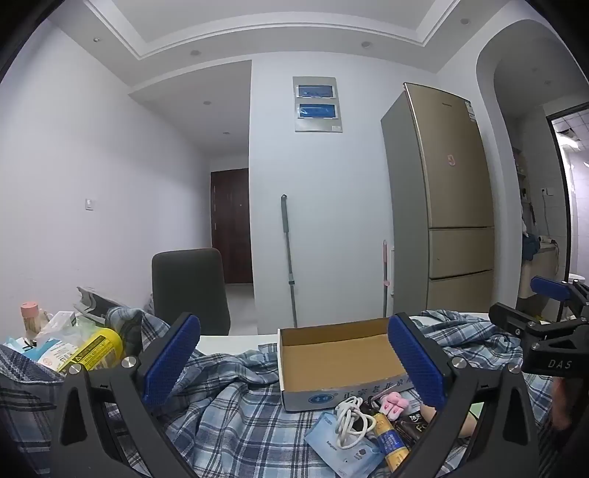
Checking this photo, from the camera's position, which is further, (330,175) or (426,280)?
(330,175)

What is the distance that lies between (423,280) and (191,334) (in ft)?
3.953

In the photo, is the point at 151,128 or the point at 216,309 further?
the point at 151,128

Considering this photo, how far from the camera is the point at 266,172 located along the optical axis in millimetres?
1419

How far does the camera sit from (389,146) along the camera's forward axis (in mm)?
1322

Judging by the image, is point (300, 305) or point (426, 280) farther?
point (300, 305)

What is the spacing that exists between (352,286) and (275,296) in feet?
1.676

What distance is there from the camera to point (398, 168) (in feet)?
4.072

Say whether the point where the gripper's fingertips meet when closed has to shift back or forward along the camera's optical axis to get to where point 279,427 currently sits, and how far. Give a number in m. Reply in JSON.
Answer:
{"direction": "forward", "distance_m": 0.077}

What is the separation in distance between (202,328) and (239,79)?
210.7 cm

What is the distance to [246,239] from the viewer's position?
400.6 centimetres

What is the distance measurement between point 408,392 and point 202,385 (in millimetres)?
286

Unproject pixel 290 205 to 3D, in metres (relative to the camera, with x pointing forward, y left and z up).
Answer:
(1.434, 0.026, 0.273)

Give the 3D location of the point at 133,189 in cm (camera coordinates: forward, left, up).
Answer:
(176.7, 158.7, 58.4)

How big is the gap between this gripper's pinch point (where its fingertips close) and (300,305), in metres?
1.386

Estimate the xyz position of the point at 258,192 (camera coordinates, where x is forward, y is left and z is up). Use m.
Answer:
(1.428, 0.234, 0.360)

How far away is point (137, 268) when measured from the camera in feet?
6.071

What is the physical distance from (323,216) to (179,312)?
1.018 meters

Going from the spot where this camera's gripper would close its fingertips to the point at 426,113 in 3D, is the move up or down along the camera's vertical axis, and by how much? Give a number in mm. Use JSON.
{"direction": "up", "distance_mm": 754}

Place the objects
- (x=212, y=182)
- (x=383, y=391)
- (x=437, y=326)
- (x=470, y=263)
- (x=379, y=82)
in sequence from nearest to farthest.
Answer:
1. (x=383, y=391)
2. (x=437, y=326)
3. (x=470, y=263)
4. (x=379, y=82)
5. (x=212, y=182)

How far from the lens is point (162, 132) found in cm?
216.2

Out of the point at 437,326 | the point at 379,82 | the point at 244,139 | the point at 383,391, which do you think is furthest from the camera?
the point at 244,139

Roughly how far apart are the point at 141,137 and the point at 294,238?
198.1 cm

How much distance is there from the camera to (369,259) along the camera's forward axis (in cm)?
145.3

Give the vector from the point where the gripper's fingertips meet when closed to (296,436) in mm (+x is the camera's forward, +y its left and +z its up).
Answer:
(62, -3, -180)

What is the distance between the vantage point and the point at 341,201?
1.431m

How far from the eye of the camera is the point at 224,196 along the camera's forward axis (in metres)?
3.984
